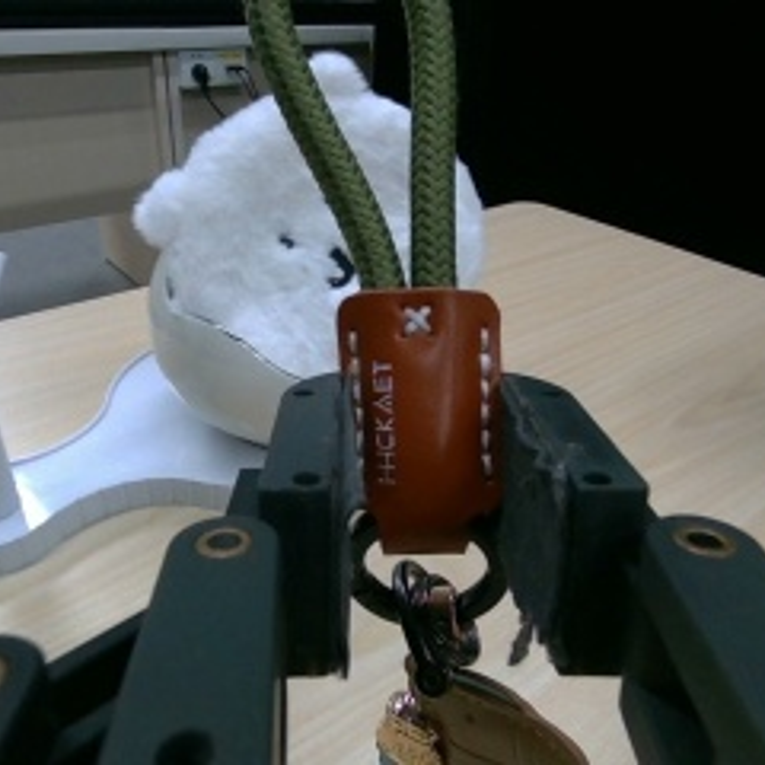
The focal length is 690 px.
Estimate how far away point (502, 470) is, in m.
0.099
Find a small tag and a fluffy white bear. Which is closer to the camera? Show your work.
Small tag: at (415, 333), depth ≈ 9.6 cm
Fluffy white bear: at (256, 272), depth ≈ 30.0 cm
Comparison: 9.6 < 30.0
Answer: small tag
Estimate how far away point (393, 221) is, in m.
0.310
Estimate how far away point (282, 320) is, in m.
0.301
